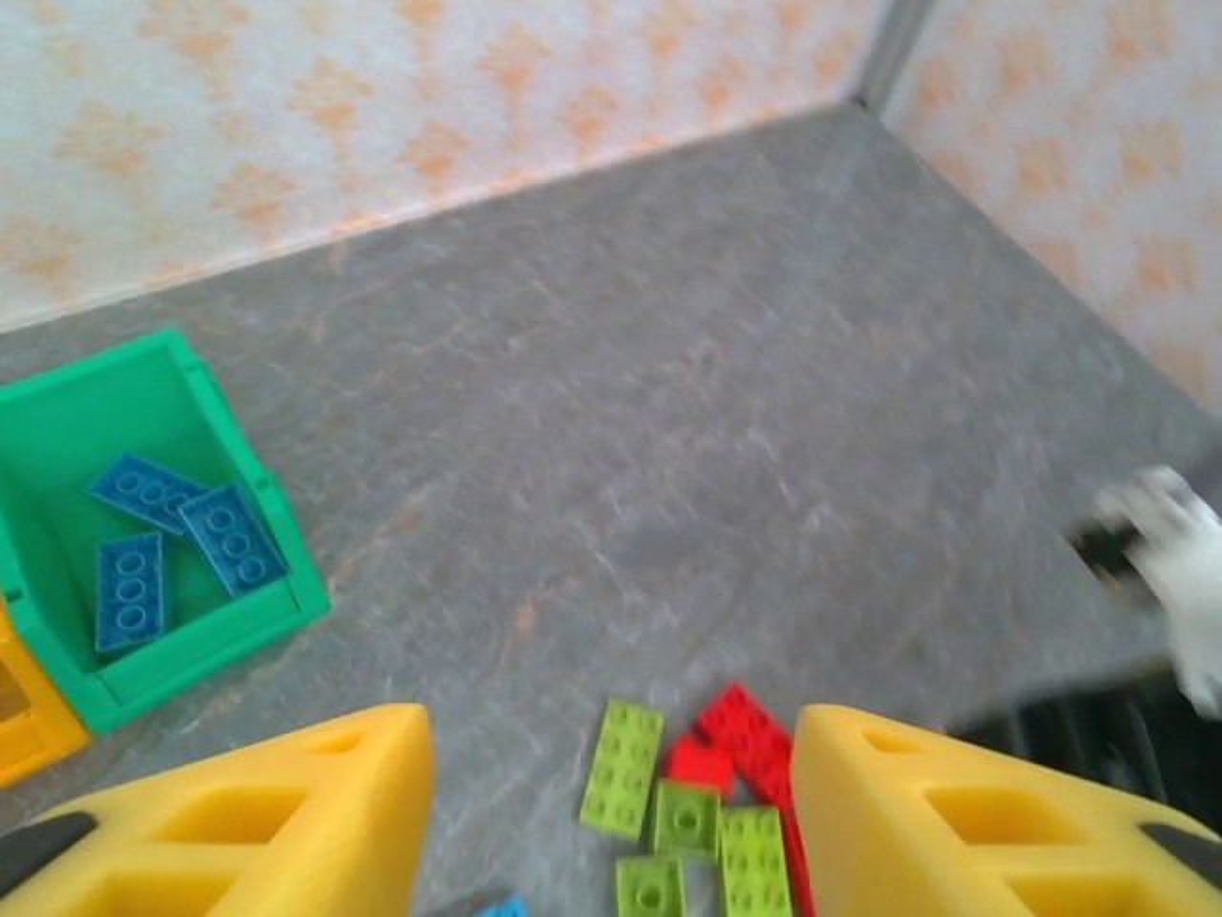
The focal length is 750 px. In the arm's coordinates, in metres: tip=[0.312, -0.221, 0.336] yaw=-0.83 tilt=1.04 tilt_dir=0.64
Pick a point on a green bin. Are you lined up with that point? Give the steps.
Green bin: at (77, 409)
Spot straight below the gripper: (517, 897)
Gap right in the picture ~ -0.260 m
Gap up in the picture ~ 0.230 m
Picture right, in the arm's axes = (cos(yaw), sin(yaw)) = (cos(-0.83), sin(-0.83)) = (0.675, -0.738)
Picture up, in the arm's axes = (-sin(yaw), cos(yaw)) = (0.738, 0.675)
Move = gap right * picture right + gap up * picture up = -0.260 * (0.675, -0.738) + 0.230 * (0.738, 0.675) = (-0.006, 0.347) m
Target = tip + move = (0.312, -0.221) + (-0.006, 0.347) = (0.306, 0.126) m
Distance to move = sqrt((-0.006)**2 + 0.347**2) = 0.347 m
Lined up (within 0.02 m)? 0.347 >= 0.02, so no
